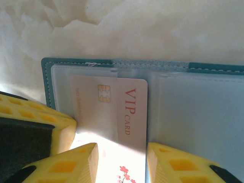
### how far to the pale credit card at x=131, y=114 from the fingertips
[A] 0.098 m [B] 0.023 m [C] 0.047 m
[B] 0.023 m

